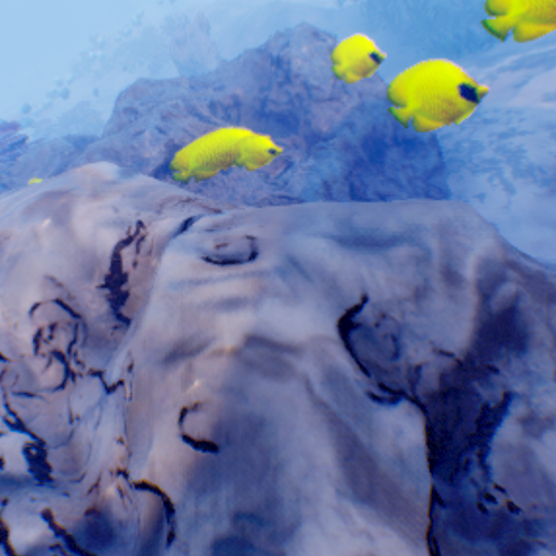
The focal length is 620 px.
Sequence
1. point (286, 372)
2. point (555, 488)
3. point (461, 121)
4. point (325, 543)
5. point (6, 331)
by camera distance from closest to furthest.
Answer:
point (325, 543)
point (286, 372)
point (555, 488)
point (6, 331)
point (461, 121)

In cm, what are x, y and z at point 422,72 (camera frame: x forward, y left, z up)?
(483, -110, 161)

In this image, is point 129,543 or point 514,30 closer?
point 129,543

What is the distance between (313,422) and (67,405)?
1889mm

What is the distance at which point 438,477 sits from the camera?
3232mm

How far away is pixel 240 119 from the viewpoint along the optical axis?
1008 centimetres

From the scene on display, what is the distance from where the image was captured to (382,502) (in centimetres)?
288

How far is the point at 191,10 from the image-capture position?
1210 inches

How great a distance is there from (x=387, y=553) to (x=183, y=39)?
71.8ft

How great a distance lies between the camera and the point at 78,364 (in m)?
4.15

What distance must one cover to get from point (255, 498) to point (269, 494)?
0.06 metres

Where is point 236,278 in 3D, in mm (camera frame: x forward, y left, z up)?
(3219, 228, 9)

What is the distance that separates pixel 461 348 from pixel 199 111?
262 inches

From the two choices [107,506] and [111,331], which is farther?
[111,331]

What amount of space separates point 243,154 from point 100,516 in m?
3.32

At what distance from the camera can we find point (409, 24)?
18806mm

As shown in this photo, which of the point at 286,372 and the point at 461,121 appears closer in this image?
the point at 286,372

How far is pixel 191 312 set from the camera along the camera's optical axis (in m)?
3.11

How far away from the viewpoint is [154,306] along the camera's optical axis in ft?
10.4

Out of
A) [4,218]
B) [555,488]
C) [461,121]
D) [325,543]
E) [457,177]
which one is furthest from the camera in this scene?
[461,121]

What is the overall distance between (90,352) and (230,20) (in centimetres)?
2485

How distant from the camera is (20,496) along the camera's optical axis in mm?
3351

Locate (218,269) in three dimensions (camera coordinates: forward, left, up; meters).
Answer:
(3.27, 0.32, 0.06)
